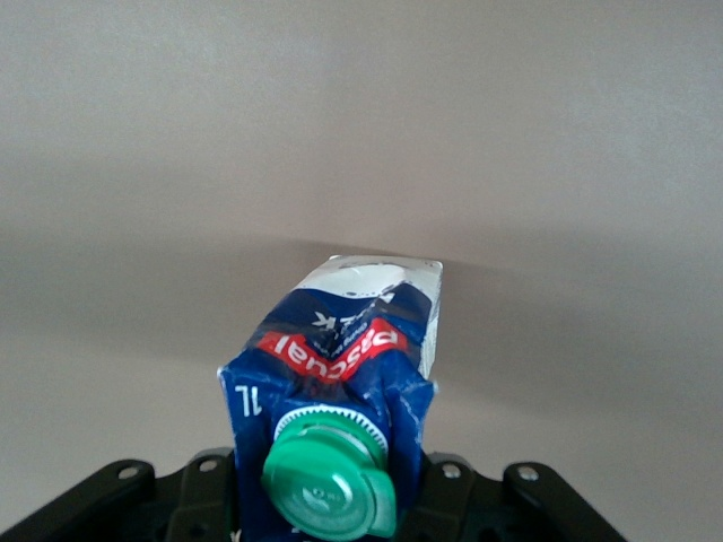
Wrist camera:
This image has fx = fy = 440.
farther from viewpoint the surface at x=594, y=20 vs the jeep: not in frame
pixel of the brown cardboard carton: can't see any brown cardboard carton
